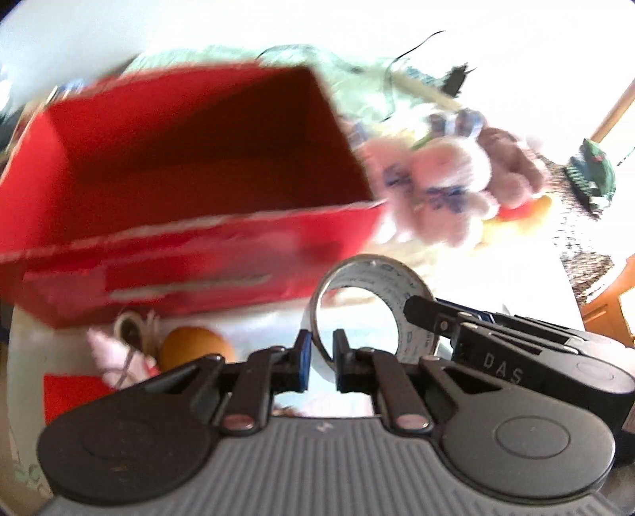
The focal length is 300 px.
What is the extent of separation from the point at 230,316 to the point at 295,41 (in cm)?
60.7

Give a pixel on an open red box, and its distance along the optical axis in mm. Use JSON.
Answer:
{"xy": [190, 178], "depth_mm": 291}

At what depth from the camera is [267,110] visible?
279 mm

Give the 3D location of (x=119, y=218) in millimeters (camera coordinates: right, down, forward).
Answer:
(-215, -46, 250)

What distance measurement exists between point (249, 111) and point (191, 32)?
426 mm

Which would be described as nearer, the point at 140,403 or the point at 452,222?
the point at 140,403

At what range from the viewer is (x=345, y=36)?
1.743ft

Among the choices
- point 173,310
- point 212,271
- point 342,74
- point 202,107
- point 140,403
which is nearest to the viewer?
point 140,403

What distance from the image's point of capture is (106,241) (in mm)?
119

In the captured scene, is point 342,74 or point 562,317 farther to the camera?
point 342,74

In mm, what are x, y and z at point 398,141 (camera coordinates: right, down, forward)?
(77, -130, 292)

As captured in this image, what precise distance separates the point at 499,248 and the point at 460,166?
16.7cm

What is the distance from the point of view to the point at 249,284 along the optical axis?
21.1 cm

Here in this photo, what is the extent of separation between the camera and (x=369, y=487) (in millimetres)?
41

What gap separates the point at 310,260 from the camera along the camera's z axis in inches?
8.02

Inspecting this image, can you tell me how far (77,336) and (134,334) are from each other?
83 mm

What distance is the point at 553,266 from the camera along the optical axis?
0.371 m

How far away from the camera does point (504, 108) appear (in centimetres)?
75.6
